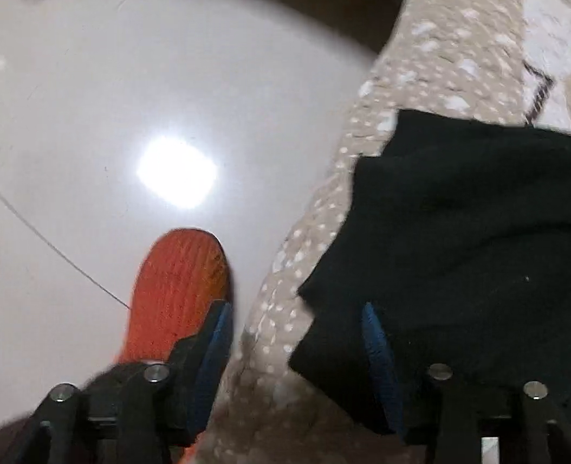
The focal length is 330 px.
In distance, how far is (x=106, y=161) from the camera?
44.1 cm

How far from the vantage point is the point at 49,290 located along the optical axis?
40.2 cm

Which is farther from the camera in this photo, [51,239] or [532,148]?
[51,239]

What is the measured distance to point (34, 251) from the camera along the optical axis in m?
0.405

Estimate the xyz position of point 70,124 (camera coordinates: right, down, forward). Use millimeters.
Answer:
(-348, -168, 438)

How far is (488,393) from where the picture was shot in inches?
2.64

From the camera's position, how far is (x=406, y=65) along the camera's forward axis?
0.564 feet

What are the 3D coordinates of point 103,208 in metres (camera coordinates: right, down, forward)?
(-0.263, -0.032, 0.432)

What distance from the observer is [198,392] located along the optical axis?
7.8cm

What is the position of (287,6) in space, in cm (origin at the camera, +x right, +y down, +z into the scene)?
(0.1, -41.3, 51.4)

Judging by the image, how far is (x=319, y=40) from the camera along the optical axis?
0.512 m

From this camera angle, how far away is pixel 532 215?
11.0cm

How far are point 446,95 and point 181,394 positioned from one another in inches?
6.92

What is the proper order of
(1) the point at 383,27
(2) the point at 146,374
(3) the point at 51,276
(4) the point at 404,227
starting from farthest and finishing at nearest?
1. (1) the point at 383,27
2. (3) the point at 51,276
3. (4) the point at 404,227
4. (2) the point at 146,374

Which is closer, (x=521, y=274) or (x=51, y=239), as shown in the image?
(x=521, y=274)

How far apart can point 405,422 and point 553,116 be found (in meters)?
0.175

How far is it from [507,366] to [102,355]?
0.475 meters

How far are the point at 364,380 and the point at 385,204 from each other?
69 mm

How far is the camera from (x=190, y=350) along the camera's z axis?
0.300 ft

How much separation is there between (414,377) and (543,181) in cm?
10.3

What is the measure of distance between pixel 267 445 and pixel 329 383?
0.146 ft

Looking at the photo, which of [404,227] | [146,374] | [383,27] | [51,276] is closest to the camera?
[146,374]

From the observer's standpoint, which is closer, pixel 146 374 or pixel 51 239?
pixel 146 374
